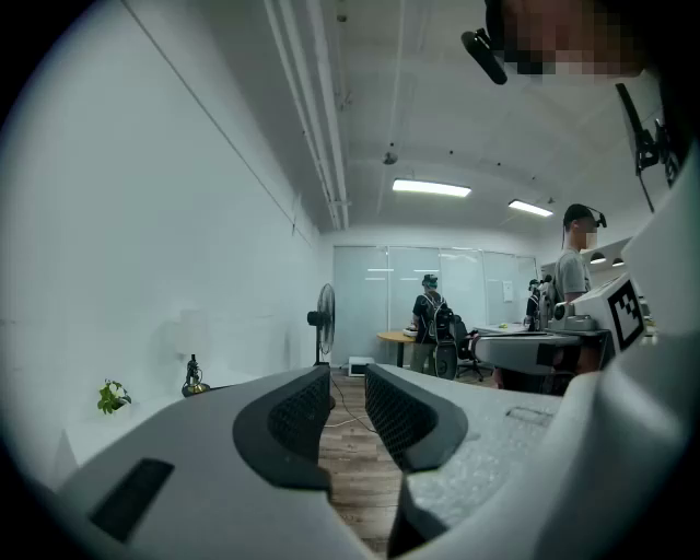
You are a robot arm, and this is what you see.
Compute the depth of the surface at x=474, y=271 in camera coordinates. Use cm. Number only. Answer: 325.0
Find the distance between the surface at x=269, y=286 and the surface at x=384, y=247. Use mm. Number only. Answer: 2573
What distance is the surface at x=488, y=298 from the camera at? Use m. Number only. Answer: 3.129
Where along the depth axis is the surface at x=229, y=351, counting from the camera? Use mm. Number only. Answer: 892
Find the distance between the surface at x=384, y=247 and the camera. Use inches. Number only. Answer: 135.7
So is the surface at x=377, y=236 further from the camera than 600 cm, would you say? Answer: nope
